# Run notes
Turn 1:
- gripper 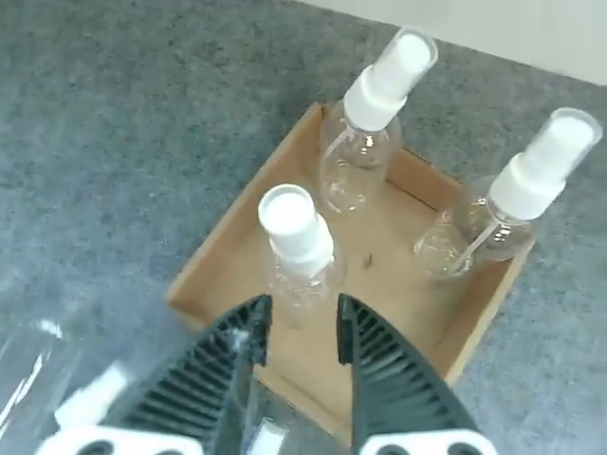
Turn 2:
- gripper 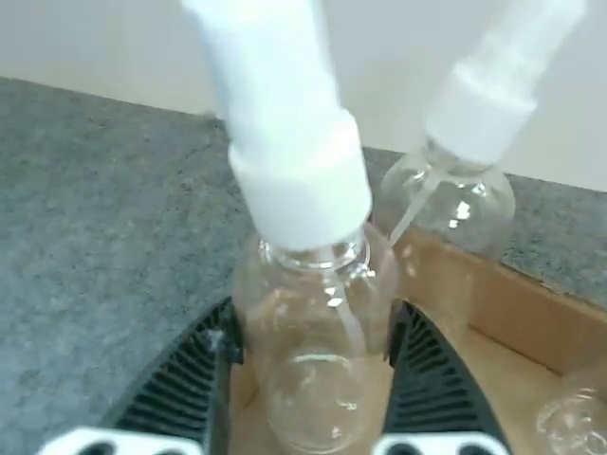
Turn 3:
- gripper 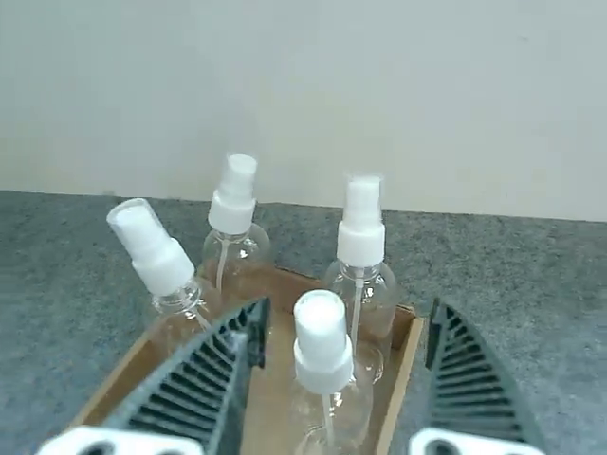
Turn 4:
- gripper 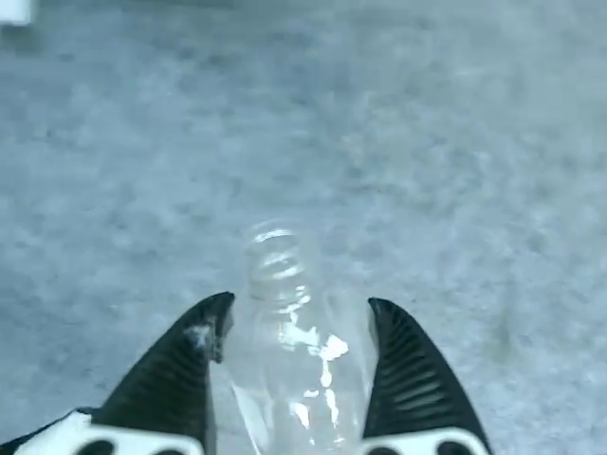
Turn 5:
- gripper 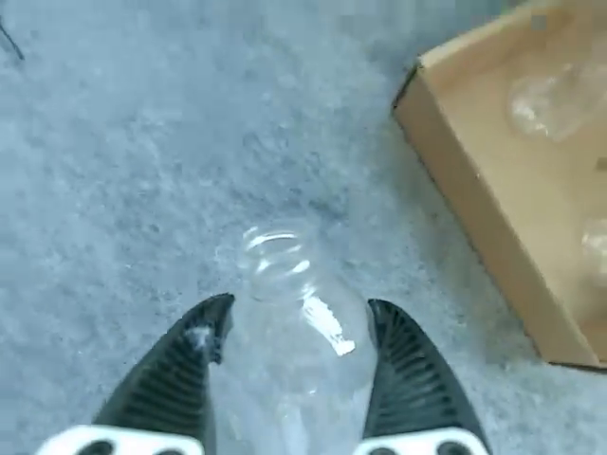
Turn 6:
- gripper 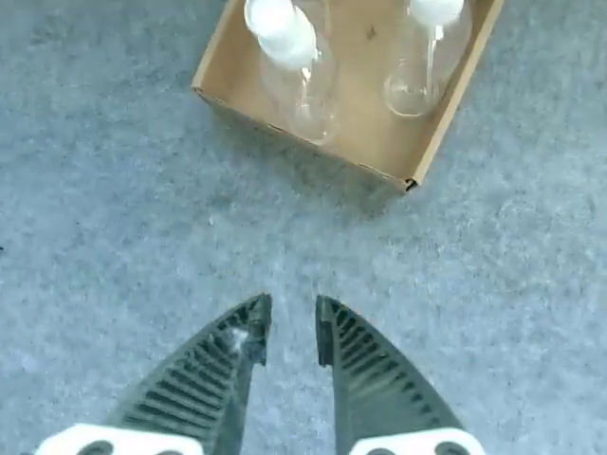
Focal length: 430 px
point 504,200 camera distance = 27.8 cm
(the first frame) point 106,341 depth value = 26.5 cm
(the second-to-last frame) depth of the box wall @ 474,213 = 20.1 cm
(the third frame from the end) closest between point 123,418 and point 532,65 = Point 123,418
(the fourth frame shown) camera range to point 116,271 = 19.5 cm
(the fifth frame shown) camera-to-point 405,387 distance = 8.9 cm
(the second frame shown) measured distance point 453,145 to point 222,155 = 20.9 cm
